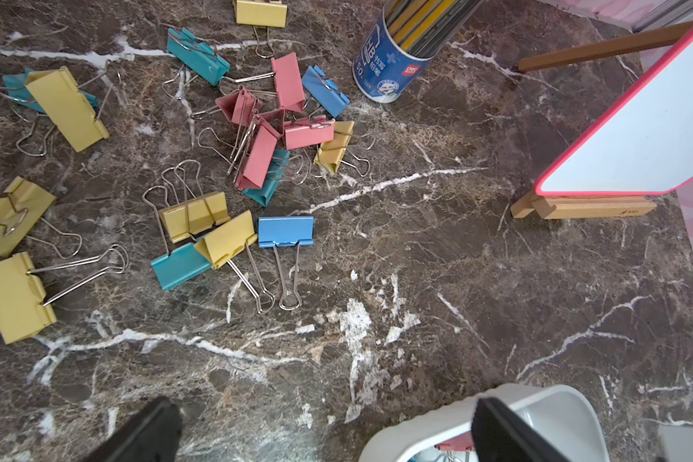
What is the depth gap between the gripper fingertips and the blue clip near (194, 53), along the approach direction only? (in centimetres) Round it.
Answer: about 26 cm
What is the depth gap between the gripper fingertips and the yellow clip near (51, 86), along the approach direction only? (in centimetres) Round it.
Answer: about 17 cm
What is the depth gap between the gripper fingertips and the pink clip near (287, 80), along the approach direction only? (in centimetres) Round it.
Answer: about 28 cm
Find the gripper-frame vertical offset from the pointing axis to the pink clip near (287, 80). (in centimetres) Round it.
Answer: up: 8 cm
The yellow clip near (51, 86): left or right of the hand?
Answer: left
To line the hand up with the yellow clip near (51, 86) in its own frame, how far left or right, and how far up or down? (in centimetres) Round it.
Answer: left: 19 cm / up: 8 cm
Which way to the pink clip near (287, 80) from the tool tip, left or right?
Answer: left
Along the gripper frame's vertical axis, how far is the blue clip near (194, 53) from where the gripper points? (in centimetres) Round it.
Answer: up: 10 cm
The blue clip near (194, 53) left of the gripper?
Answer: yes
